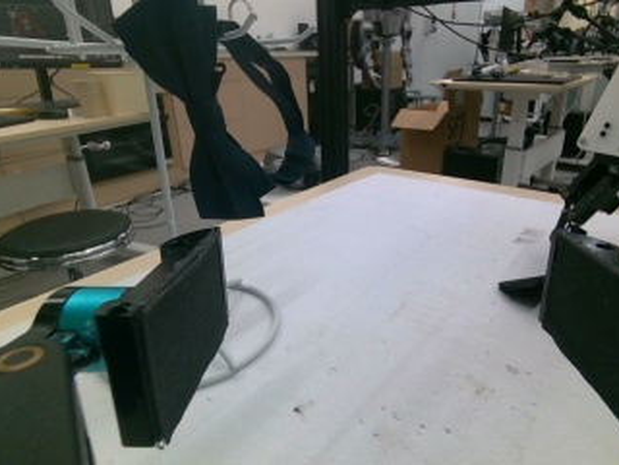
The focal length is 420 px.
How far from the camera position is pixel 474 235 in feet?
1.553

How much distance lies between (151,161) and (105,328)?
9.675ft

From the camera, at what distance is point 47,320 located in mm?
80

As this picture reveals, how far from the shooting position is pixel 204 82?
8.40 inches

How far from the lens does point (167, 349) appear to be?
0.072 meters

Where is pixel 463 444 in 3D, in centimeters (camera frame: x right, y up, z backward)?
(8.5, -11.7, -22.4)

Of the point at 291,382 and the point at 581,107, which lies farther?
the point at 581,107

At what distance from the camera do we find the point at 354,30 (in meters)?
3.466

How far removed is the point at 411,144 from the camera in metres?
2.329

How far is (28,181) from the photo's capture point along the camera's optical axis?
1.697 meters

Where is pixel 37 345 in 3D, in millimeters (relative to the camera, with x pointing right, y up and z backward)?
(-40, -17, -65)

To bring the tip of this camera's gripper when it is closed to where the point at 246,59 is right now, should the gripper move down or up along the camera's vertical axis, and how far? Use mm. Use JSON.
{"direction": "up", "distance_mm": 106}

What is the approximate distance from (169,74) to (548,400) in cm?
28.6

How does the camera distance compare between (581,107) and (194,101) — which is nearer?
(194,101)

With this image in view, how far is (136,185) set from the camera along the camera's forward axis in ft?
8.858

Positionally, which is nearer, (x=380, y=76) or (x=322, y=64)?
(x=322, y=64)

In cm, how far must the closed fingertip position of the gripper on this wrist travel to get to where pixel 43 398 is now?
7.9

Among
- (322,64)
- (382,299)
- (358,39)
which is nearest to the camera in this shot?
(382,299)

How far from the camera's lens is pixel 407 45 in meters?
3.592

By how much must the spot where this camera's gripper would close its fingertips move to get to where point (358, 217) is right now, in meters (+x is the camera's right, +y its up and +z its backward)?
(0.046, 0.026, -0.427)

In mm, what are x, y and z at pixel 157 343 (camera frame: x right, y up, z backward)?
(-24, -18, -69)

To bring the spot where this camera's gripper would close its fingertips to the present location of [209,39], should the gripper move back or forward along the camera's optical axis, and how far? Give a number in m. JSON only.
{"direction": "forward", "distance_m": 0.098}

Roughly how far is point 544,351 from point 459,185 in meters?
0.467

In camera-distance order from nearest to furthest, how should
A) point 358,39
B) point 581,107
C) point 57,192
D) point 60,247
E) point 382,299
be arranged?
point 382,299 → point 60,247 → point 57,192 → point 581,107 → point 358,39

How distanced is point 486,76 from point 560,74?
1.102 feet

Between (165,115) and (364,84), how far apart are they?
176.2 centimetres
